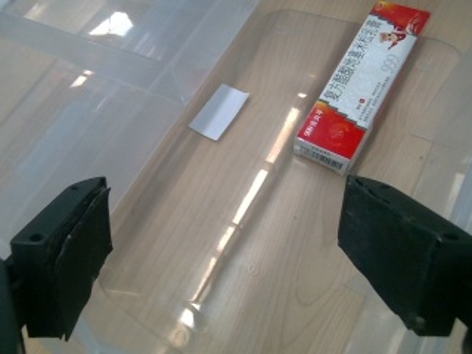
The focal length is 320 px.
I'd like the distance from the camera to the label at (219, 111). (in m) 0.277 m
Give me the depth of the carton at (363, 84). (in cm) 22.7 cm
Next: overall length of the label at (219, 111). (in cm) 5.1 cm
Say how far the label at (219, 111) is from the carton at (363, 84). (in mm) 111 mm
